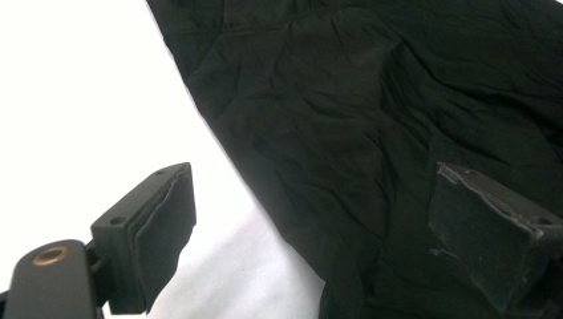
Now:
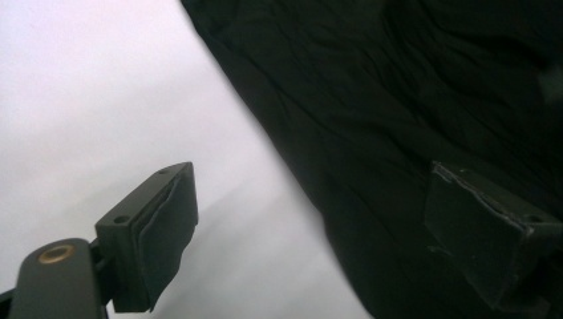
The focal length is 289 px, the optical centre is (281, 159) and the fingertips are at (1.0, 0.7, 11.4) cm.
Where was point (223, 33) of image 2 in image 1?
[226, 113]
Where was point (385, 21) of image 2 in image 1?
[382, 81]
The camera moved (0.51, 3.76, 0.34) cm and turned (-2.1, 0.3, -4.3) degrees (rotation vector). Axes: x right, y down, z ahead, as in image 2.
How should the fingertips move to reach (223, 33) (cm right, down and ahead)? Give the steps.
In image 1: (226, 113)
Lens distortion: small
Corrected for the turn = (226, 113) rotated by (2.1, -0.3, 4.3) degrees = (228, 98)
Disparity in y = 98 - 33 = 65 px
Pixels from centre = 98 - 159 = -61 px
Depth = (focal length * move down - pixels from centre * move ahead) / disparity = (289 * 3.76 - (-61) * 0.34) / 65 = (1086.64 - (-20.74)) / 65 = 1107.38 / 65 = 17.0 cm
Right of the camera = (x - centre x) * depth / focal length = (223 - 281) * 17.0 / 289 = -3.4 cm
Down from the camera = (y - centre y) * depth / focal length = (33 - 159) * 17.0 / 289 = -7.4 cm
From the fingertips = (right, down, depth) - fingertips = (-3.4, -7.4, 17.0) - (1.0, 0.7, 11.4) = (-4.4, -8.1, 5.6) cm
Between the fingers? no
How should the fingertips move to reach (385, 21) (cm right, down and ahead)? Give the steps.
In image 1: (382, 81)
Lens distortion: small
Corrected for the turn = (382, 81) rotated by (2.1, -0.3, 4.3) degrees = (387, 78)
Disparity in y = 78 - 21 = 57 px
Pixels from centre = 78 - 159 = -81 px
Depth = (focal length * move down - pixels from centre * move ahead) / disparity = (289 * 3.76 - (-81) * 0.34) / 57 = (1086.64 - (-27.54)) / 57 = 1114.18 / 57 = 19.5 cm
Right of the camera = (x - centre x) * depth / focal length = (385 - 281) * 19.5 / 289 = 7.0 cm
Down from the camera = (y - centre y) * depth / focal length = (21 - 159) * 19.5 / 289 = -9.3 cm
From the fingertips = (right, down, depth) - fingertips = (7.0, -9.3, 19.5) - (1.0, 0.7, 11.4) = (6.0, -10.0, 8.1) cm
Between the fingers? no
